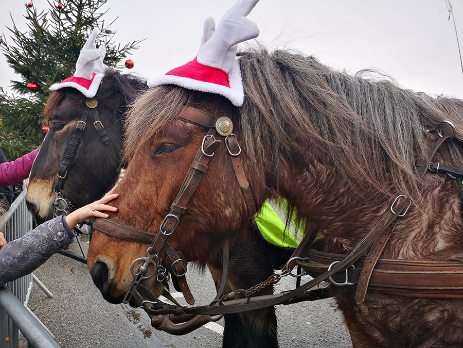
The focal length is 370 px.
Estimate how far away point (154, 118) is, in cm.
103.7
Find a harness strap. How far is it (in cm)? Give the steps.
Pixel: (285, 295)
Opposite edges: (147, 312), (406, 206)
Apparent span = √((406 − 147)² + (312 − 206)²) = 280 px
True span ≈ 83.8 cm
Depth = focal length × true span / apparent span = 370 × 83.8 / 280 = 110.7 cm
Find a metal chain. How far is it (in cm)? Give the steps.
Pixel: (257, 286)
Opposite edges: (213, 301), (301, 275)
Apparent span = √((301 − 213)² + (301 − 275)²) = 92 px
True span ≈ 28.2 cm
Depth = focal length × true span / apparent span = 370 × 28.2 / 92 = 113.4 cm
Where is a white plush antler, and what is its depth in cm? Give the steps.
Pixel: (90, 58)
Opposite edges: (85, 78), (98, 29)
Apparent span = √((98 − 85)² + (78 − 29)²) = 51 px
True span ≈ 24.9 cm
Depth = focal length × true span / apparent span = 370 × 24.9 / 51 = 180.6 cm
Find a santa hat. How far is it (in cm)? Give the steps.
Pixel: (87, 68)
Opposite edges: (77, 90), (99, 31)
Apparent span = √((99 − 77)² + (90 − 31)²) = 63 px
True span ≈ 30.8 cm
Depth = focal length × true span / apparent span = 370 × 30.8 / 63 = 180.9 cm
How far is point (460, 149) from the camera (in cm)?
99.5
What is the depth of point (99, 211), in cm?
108.0
